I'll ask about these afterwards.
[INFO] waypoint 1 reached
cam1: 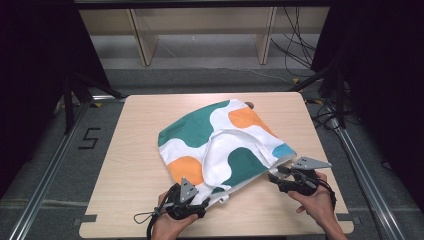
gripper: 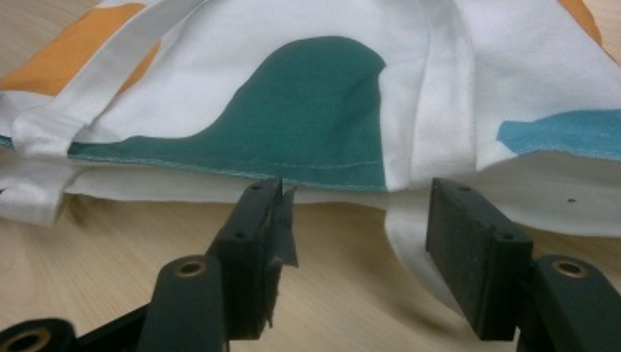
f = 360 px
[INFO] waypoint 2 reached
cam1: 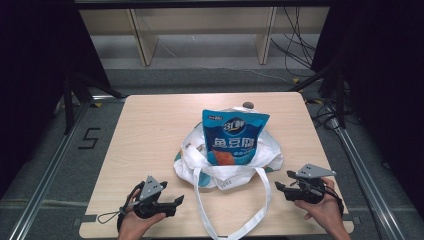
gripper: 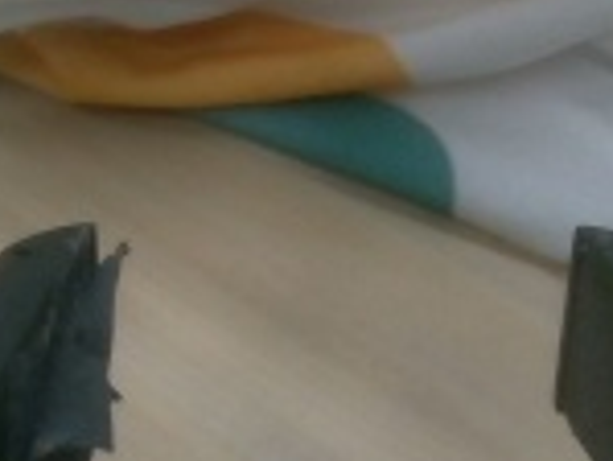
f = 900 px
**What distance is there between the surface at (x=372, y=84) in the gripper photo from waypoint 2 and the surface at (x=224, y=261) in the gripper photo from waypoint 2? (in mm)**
44 millimeters.

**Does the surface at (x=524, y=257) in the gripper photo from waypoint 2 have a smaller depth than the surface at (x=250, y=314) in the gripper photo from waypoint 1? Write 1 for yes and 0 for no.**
0

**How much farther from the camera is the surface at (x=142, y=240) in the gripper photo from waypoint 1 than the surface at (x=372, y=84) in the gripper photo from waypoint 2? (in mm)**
27 millimeters.

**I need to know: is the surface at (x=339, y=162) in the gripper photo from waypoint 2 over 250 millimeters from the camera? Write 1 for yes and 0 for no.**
0

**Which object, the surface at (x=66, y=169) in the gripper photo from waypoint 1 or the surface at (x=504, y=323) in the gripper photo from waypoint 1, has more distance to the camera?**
The surface at (x=66, y=169) in the gripper photo from waypoint 1.

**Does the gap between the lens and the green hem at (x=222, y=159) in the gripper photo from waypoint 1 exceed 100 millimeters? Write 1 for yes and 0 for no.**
1

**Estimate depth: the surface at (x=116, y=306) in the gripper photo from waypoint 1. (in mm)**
177 millimeters.

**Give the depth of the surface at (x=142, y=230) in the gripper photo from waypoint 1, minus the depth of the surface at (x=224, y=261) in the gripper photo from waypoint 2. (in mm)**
31 millimeters.

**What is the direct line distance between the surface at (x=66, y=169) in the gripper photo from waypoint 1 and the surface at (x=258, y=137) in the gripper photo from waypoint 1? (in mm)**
117 millimeters.

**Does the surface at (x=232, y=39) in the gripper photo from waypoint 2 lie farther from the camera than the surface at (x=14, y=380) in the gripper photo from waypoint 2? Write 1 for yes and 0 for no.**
1

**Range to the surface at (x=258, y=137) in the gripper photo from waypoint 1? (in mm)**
192 millimeters.

